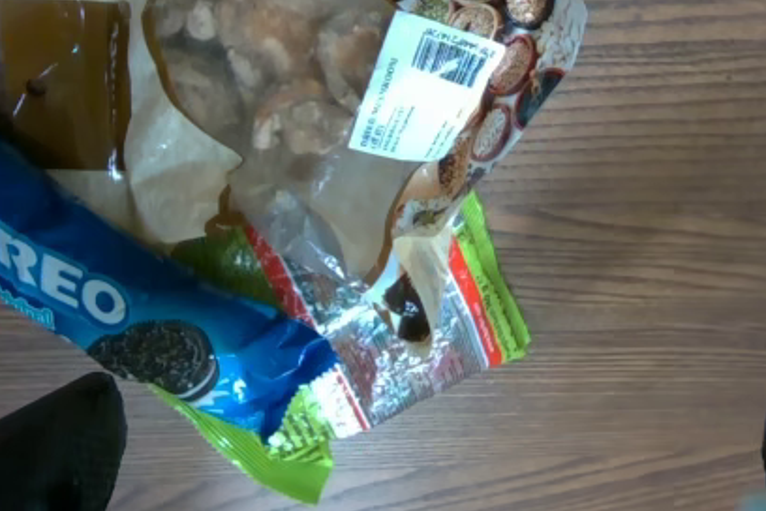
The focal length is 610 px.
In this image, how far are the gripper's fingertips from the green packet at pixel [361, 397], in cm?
Distance is 20.3 cm.
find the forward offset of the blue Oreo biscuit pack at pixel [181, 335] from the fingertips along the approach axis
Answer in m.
0.106 m ahead.
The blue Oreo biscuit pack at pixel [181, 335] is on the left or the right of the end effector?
It's left for the blue Oreo biscuit pack at pixel [181, 335].
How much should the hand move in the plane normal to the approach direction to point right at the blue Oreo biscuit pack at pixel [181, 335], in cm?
In the gripper frame, pointing the fingers straight at the blue Oreo biscuit pack at pixel [181, 335] calls for a shift of 9.4 cm to the left and 7.2 cm down.
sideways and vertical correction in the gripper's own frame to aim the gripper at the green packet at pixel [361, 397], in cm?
To center the green packet at pixel [361, 397] on the tool axis, the gripper moves 3.5 cm to the left and 13.9 cm down.
